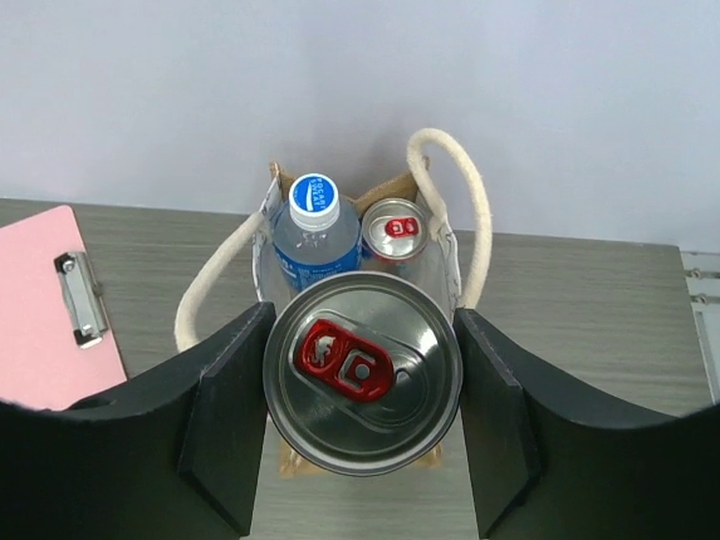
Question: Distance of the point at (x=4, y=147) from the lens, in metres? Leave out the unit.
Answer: 0.43

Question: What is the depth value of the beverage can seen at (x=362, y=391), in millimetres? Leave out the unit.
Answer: 120

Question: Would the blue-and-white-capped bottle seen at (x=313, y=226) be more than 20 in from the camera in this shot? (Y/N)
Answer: N

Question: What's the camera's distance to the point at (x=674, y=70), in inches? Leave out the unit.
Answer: 12

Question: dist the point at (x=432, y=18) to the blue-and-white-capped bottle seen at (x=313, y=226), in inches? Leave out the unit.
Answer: 6

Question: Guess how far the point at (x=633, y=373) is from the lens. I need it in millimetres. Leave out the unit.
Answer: 474

